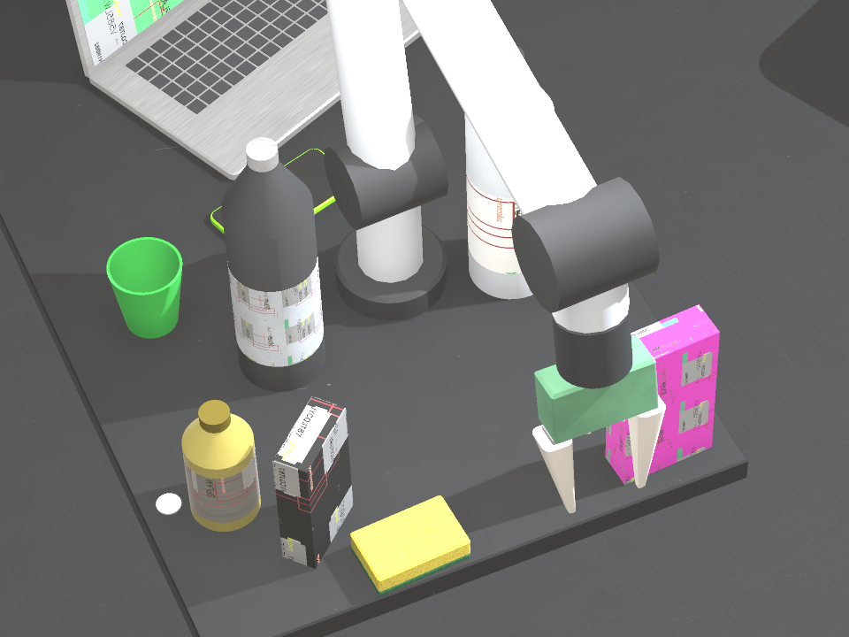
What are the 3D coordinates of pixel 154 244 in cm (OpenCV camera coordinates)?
(-27.4, -7.5, 320.6)

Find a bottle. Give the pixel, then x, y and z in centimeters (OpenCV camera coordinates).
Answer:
(273, 272), at (-14.5, -4.4, 303.7)

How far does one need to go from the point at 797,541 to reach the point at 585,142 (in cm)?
76.0

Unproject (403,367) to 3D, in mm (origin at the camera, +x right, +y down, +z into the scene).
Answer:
(-21, 50, 3193)

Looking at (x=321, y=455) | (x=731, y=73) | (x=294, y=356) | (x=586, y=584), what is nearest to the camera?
(x=321, y=455)

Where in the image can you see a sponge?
[410,545]

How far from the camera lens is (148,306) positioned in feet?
10.415

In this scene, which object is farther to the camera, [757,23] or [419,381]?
[757,23]

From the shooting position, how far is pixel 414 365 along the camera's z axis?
3.194m

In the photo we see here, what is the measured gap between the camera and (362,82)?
3025 mm

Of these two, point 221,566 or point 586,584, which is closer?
point 221,566

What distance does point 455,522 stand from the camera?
9.955 ft

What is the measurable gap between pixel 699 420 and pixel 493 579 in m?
1.080

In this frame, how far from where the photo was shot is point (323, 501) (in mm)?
2991

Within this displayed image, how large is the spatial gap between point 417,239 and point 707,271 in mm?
1306

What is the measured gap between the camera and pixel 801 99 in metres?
4.644

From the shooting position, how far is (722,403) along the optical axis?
428.6 centimetres

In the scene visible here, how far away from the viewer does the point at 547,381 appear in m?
2.757

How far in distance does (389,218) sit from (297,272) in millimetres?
140
